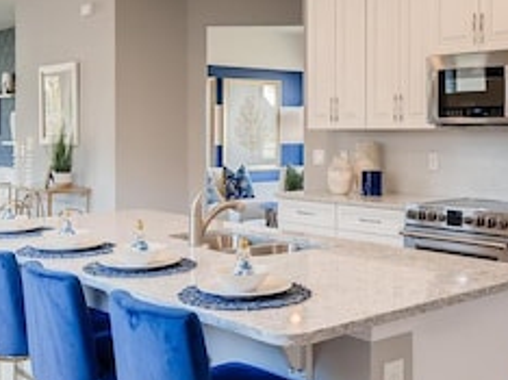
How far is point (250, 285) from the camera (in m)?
2.133
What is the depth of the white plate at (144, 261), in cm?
260.1
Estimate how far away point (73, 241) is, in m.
3.000
